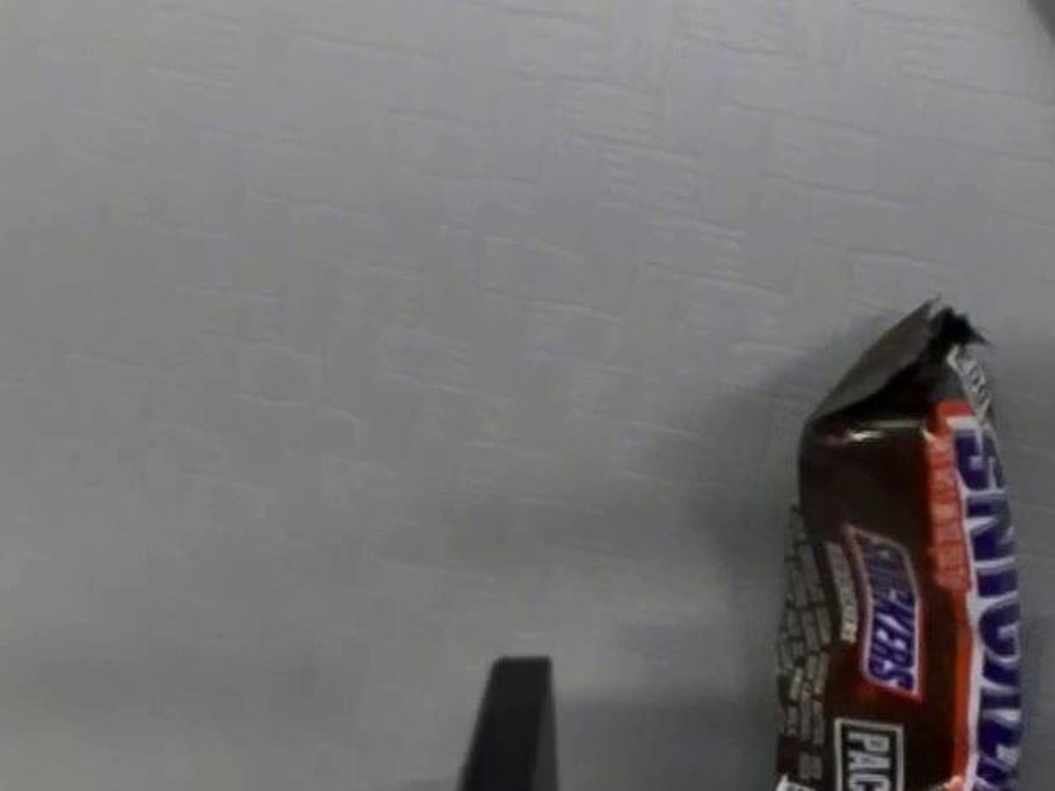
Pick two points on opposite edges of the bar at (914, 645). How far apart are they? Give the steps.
Physical span ≈ 3.8 cm
Edge pixels: (776, 645), (1021, 645)
Apparent span = 1021 - 776 = 245 px
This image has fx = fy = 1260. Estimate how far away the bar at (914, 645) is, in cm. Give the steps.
Depth = focal length · physical span / apparent span = 1260 · 3.8 / 245 = 19.5 cm
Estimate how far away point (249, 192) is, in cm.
20.4
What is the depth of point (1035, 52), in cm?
17.5
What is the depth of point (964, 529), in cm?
17.1
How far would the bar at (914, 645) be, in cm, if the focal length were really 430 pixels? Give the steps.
Depth = focal length · physical span / apparent span = 430 · 3.8 / 245 = 6.7 cm
